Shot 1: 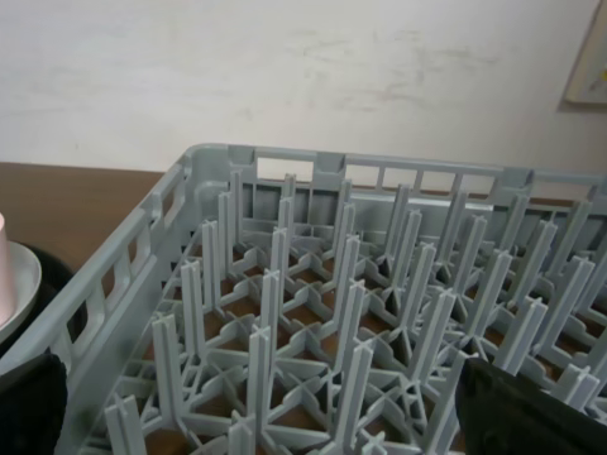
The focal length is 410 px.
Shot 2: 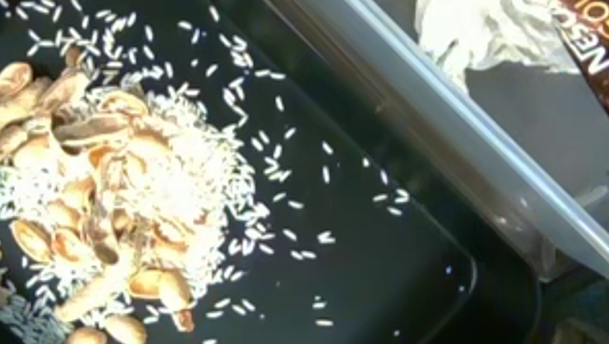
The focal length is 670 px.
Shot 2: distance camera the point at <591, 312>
The depth is 32.7cm.
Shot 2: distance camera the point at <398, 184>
I'd estimate 30.8cm.
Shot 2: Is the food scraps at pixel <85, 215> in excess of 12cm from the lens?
Yes
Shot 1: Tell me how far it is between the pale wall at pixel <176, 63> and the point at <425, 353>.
Estimated: 48.8cm.
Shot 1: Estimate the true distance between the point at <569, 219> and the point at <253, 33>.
Approximately 42.6cm.
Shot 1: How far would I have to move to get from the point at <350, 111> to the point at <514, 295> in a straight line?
Just about 33.4cm.
